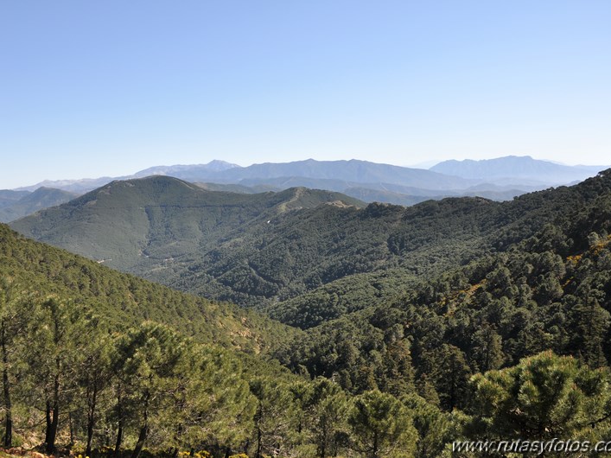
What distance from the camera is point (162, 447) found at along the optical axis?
66.0ft

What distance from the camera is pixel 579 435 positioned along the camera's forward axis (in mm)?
9220

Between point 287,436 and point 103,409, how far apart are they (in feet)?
48.4

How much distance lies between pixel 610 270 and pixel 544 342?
2520 cm

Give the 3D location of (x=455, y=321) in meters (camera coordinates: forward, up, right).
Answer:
(81.59, -20.93, 33.81)

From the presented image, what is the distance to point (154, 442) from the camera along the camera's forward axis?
66.5ft

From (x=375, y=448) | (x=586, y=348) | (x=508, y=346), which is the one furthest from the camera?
(x=508, y=346)

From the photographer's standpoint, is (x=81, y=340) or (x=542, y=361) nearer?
(x=542, y=361)

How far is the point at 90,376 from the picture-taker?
20.8 m

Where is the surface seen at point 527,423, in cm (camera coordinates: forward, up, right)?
(988, -529, 603)

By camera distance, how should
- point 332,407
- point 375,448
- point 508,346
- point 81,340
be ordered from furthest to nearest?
1. point 508,346
2. point 332,407
3. point 375,448
4. point 81,340

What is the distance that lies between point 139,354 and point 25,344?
301 inches

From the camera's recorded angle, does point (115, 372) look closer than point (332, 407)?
Yes

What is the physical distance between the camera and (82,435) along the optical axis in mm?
25916

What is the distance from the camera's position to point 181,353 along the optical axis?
19.6m

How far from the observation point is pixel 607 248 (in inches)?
3134

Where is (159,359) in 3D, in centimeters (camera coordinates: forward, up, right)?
(1910, -725, -812)

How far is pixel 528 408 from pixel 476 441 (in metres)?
2.33

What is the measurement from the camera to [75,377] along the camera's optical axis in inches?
817

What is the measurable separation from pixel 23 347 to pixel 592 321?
2778 inches

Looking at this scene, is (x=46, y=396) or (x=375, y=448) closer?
(x=46, y=396)

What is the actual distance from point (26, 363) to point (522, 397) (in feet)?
81.1

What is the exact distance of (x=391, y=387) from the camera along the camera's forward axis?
61.8 m
